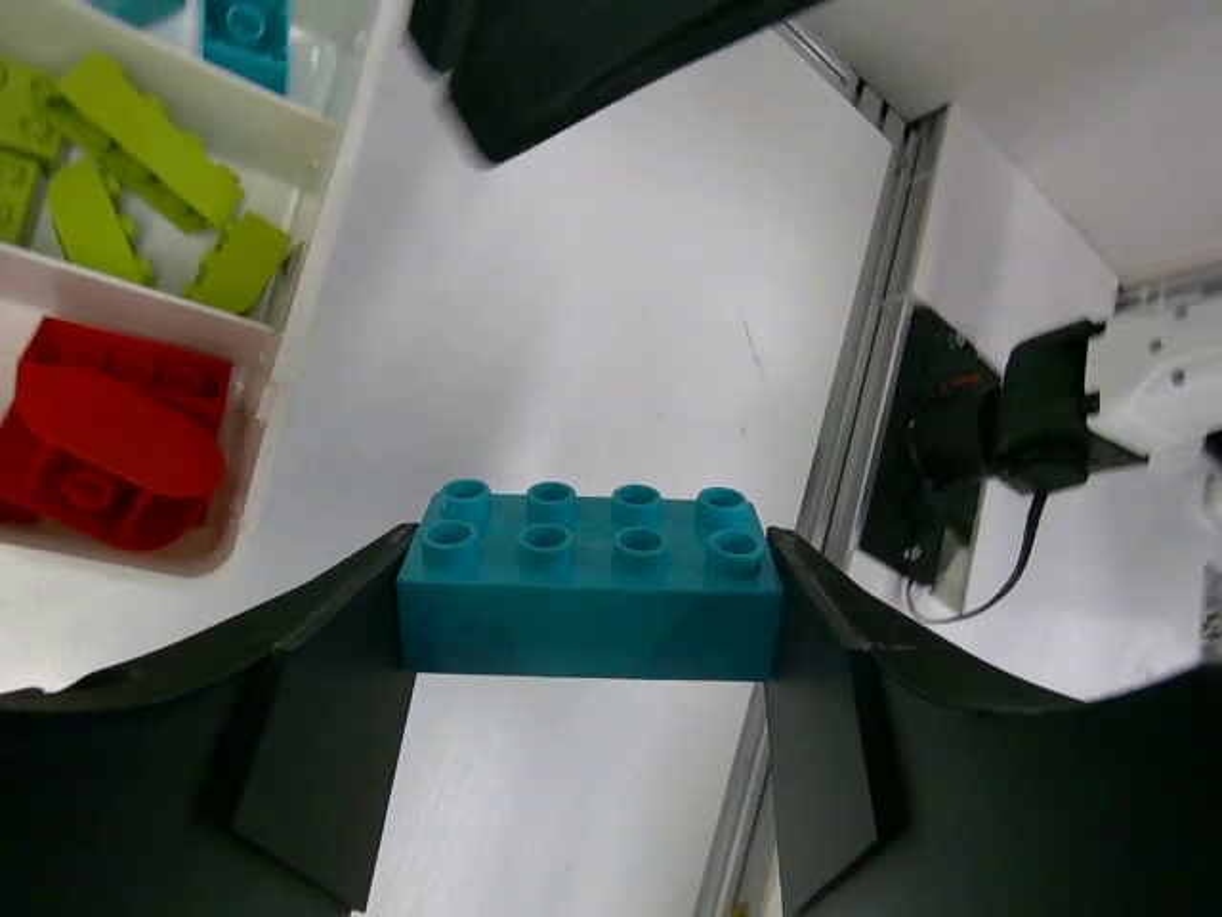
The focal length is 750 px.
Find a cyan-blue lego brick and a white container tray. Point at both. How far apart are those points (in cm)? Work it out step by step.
Cyan-blue lego brick: pixel (589, 581), depth ~ 12.3 cm
White container tray: pixel (327, 184), depth ~ 25.7 cm
Gap across the image ~ 14.9 cm
Depth gap = 25.7 - 12.3 = 13.4 cm
Distance = sqrt(gap across the image**2 + depth gap**2) = sqrt(14.9**2 + 13.4**2) = 20.0 cm
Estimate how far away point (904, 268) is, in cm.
55.6
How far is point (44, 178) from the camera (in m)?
0.274
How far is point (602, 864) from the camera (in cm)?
38.1
